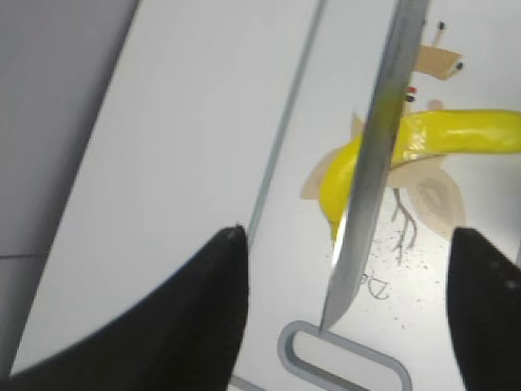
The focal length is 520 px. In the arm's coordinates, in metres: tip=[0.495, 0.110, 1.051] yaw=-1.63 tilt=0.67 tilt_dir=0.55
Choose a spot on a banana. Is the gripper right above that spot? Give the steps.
Banana: at (471, 131)
Spot straight below the gripper: (499, 239)
Offset right in the picture ≈ -0.012 m
Offset up in the picture ≈ 0.075 m
Picture right, in the arm's axes = (cos(yaw), sin(yaw)) = (cos(-1.63), sin(-1.63)) = (-0.059, -0.998)
Picture up, in the arm's axes = (-sin(yaw), cos(yaw)) = (0.998, -0.059)
Move = offset right × picture right + offset up × picture up = -0.012 × (-0.059, -0.998) + 0.075 × (0.998, -0.059) = (0.076, 0.008) m
Goal = tip + move = (0.495, 0.110) + (0.076, 0.008) = (0.571, 0.118) m
Length of the move = √(0.076² + 0.008²) = 0.076 m
Lined up (within 0.02 m)? 0.076 ≥ 0.02, so no
